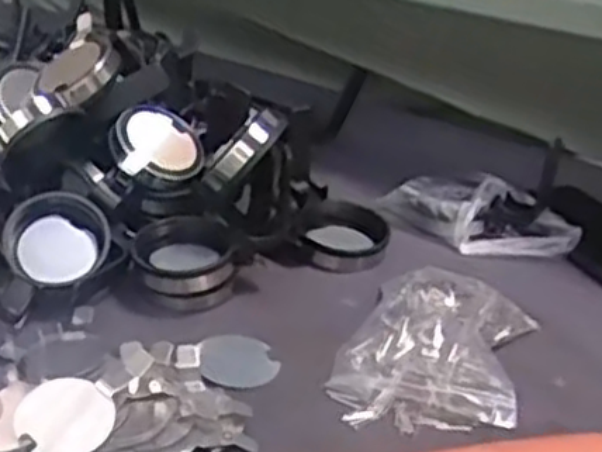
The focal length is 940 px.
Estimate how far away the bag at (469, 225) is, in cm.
73.6
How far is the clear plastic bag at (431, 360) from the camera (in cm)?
59.3
